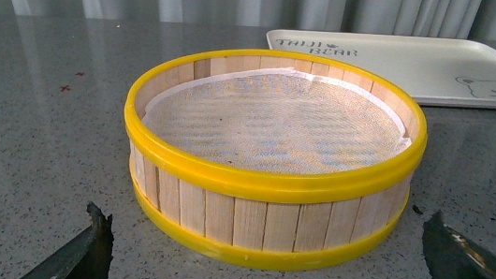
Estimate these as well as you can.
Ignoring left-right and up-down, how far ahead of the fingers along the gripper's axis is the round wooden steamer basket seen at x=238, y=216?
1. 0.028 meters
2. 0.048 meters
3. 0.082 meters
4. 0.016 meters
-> 3.
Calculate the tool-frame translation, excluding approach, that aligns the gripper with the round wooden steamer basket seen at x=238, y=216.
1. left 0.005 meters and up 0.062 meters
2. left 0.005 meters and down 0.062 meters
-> 2.
